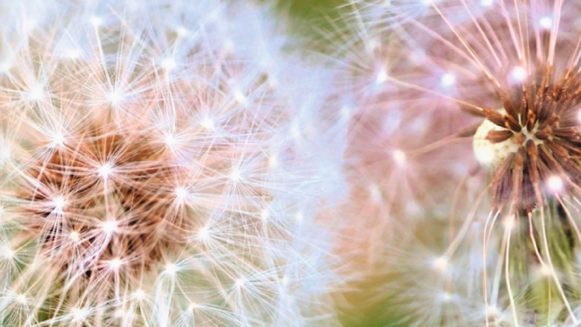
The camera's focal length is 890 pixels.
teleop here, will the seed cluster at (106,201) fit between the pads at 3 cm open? Yes.
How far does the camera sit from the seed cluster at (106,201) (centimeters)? Approx. 7.4 cm.
